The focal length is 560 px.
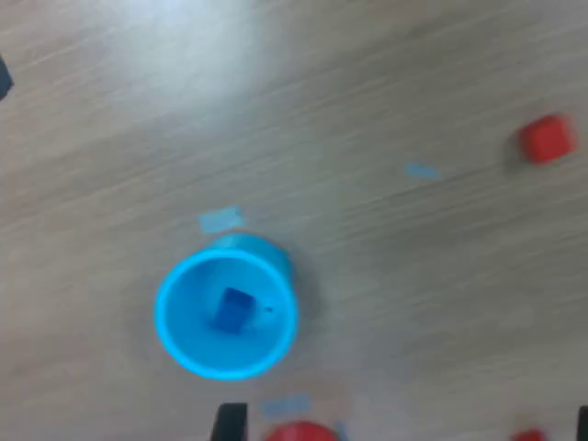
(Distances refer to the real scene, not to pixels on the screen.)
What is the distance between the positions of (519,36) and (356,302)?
23.3cm

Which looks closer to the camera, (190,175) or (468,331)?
(190,175)

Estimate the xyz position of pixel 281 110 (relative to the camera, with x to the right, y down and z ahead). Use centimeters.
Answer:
(-0.9, -8.4, 42.0)

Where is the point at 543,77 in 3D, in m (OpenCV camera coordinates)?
(0.179, -0.104, 0.406)

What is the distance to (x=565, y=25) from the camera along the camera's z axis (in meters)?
0.395

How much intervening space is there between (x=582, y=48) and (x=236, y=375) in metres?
0.337

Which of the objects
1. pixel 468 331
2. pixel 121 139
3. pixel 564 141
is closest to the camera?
pixel 564 141

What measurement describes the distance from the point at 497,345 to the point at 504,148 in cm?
16.5

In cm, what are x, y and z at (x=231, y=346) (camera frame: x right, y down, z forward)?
(-4.7, 9.6, 43.2)

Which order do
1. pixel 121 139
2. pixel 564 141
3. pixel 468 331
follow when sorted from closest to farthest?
1. pixel 564 141
2. pixel 121 139
3. pixel 468 331

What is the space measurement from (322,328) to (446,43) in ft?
0.794

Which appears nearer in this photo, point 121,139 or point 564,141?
point 564,141

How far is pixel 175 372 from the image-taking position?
1.603 ft

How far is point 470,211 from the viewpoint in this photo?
43.7 cm

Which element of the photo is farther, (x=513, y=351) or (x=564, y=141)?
(x=513, y=351)

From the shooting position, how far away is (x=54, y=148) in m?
0.435

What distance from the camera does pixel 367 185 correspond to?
1.423 feet

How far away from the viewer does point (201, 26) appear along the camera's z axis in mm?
405

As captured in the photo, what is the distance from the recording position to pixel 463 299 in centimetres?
45.8

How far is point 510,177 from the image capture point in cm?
42.8

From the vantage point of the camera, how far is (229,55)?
41.0cm

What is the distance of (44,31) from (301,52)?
0.613 ft

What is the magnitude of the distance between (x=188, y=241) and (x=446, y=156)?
0.212 meters
